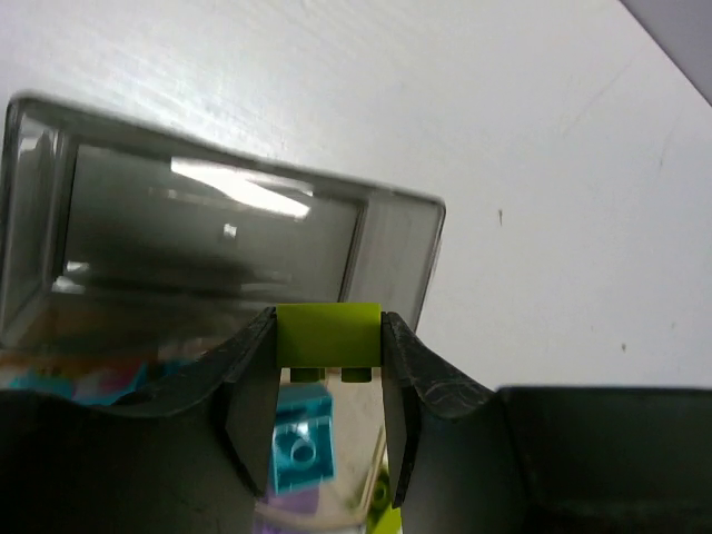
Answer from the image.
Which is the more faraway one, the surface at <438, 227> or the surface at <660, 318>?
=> the surface at <660, 318>
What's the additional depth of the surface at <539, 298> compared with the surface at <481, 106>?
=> approx. 0.061 meters
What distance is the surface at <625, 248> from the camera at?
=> approx. 0.360 meters
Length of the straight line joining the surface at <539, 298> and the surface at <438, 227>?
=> approx. 0.113 meters
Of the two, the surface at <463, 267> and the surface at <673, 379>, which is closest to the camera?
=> the surface at <463, 267>
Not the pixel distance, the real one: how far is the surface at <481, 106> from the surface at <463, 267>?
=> approx. 0.102 meters
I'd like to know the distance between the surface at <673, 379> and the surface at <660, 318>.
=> approx. 0.086 meters
